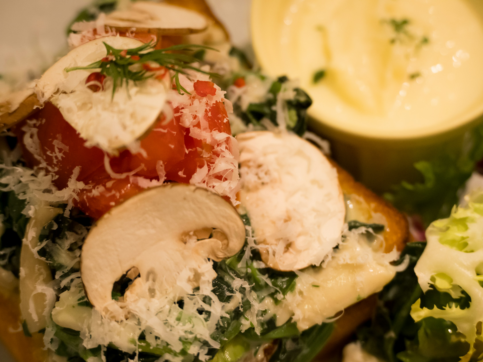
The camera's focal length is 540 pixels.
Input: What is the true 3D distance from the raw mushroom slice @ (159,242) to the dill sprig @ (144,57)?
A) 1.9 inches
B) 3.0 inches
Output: A
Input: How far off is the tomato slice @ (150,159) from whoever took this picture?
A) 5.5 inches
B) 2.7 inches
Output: A
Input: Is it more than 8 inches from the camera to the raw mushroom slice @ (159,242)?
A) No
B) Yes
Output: A
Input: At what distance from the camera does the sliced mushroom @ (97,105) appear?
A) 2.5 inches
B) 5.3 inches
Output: B
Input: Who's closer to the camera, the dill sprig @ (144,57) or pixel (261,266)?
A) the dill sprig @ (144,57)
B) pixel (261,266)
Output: A
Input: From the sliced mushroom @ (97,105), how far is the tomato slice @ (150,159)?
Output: 0.7 inches
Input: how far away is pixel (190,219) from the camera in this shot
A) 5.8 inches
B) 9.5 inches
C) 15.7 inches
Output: A
